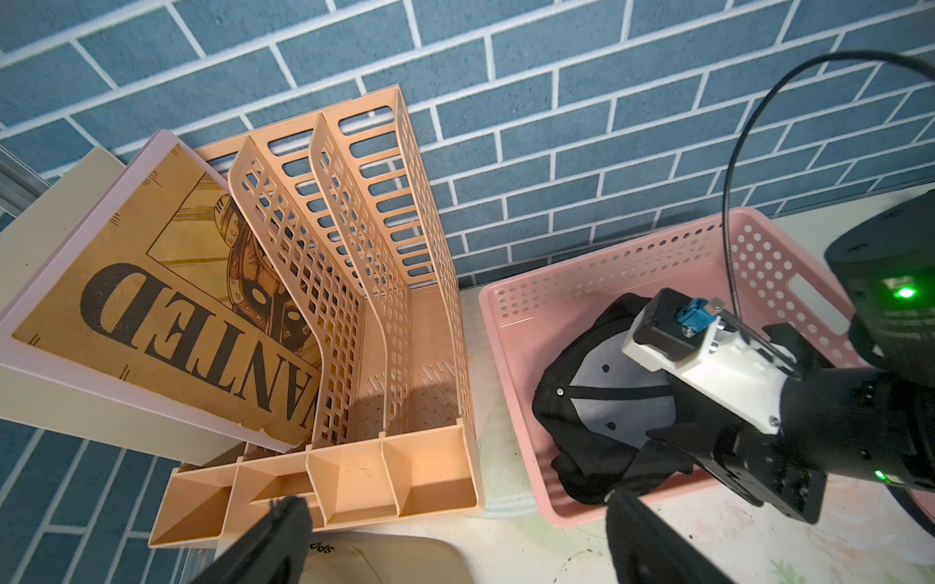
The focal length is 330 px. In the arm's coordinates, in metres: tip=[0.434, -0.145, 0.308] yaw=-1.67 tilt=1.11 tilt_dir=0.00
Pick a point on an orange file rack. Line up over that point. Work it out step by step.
Orange file rack: at (383, 283)
Going straight down, the gripper lands at: (511, 549)
Error right in the picture ≈ -0.131 m
Error up in the picture ≈ 0.258 m
Picture right, in the arm's axes = (cos(yaw), sin(yaw)) = (cos(-1.67), sin(-1.67)) = (-0.099, -0.995)
Picture up, in the arm's axes = (-sin(yaw), cos(yaw)) = (0.995, -0.099)
Move = error right × picture right + error up × picture up = -0.131 × (-0.099, -0.995) + 0.258 × (0.995, -0.099) = (0.270, 0.105) m
Target = tip + move = (0.434, -0.145) + (0.270, 0.105) = (0.704, -0.040) m
Length of the move = √(0.270² + 0.105²) = 0.290 m
Already lined up (within 0.02 m)? 0.290 ≥ 0.02, so no
